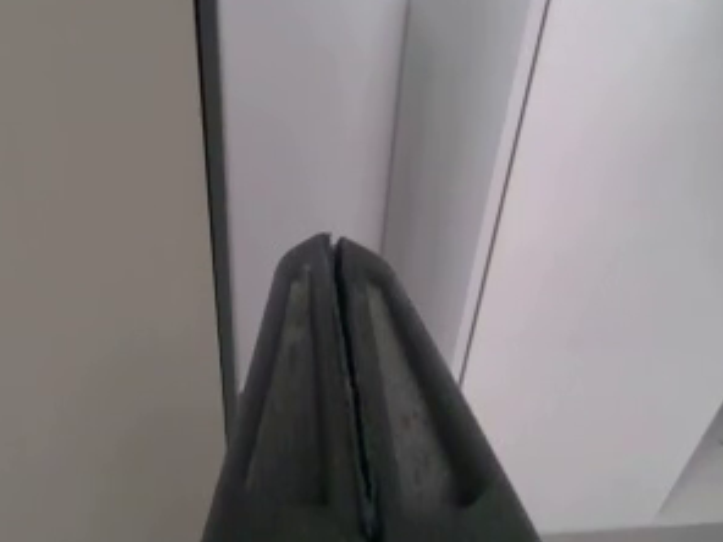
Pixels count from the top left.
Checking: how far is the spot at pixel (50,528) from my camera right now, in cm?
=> That's 66.4 centimetres.
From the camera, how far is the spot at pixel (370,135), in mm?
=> 775 millimetres.
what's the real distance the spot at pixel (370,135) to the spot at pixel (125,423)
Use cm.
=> Looks like 36.0 centimetres.
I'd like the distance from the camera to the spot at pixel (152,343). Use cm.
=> Somewhere near 53.6 centimetres.
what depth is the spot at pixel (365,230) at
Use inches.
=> Around 33.3 inches.
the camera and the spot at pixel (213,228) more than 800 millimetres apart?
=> nope
